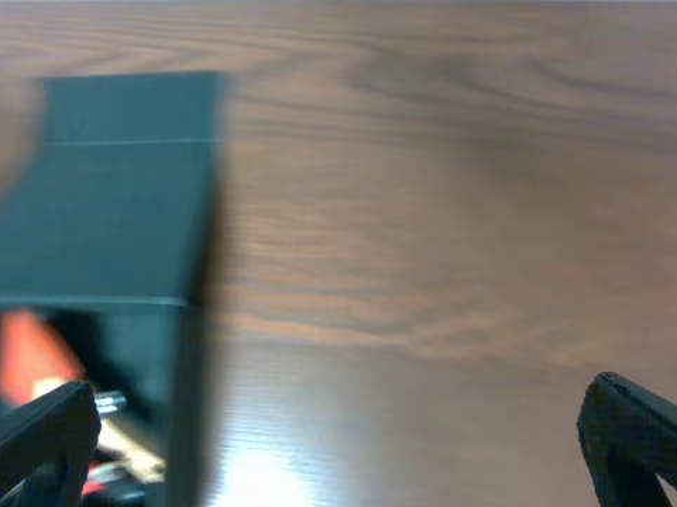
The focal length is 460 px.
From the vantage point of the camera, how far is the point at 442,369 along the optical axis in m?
0.394

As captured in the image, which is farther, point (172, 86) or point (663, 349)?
point (172, 86)

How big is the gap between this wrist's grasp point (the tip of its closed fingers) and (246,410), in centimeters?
32.2

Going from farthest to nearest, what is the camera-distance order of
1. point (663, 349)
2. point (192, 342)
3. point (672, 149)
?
point (672, 149)
point (663, 349)
point (192, 342)

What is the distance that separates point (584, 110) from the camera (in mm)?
436

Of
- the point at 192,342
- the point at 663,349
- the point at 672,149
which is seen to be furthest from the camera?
the point at 672,149

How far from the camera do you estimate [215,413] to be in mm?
391

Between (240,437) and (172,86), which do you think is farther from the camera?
(172,86)

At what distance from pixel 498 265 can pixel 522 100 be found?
6.32 inches

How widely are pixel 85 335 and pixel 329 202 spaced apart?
0.841 feet

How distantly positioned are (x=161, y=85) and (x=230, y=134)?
94mm

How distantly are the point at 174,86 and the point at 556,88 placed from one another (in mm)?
372

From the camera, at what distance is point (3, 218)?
0.383 metres

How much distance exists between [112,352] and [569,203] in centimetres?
43.2

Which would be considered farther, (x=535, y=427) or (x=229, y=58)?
(x=229, y=58)

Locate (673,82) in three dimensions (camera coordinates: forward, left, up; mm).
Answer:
(438, -309, 159)

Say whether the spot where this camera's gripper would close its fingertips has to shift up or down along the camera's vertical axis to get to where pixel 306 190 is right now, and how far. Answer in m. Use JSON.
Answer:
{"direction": "up", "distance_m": 0.093}

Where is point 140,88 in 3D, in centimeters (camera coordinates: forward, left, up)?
(45.4, 20.3, 17.0)

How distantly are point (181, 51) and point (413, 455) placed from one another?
445 mm

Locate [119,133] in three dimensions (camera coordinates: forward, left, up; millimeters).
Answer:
(444, 220, 121)

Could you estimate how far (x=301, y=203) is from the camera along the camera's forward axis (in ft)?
1.399

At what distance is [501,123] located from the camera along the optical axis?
17.15 inches

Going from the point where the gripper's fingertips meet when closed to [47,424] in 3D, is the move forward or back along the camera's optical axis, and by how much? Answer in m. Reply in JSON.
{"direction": "back", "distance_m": 0.019}

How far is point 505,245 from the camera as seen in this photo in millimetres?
413

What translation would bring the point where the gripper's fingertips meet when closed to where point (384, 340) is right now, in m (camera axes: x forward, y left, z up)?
(0.305, -0.045, -0.041)

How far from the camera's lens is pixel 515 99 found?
44.0 centimetres

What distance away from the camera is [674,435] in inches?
2.77
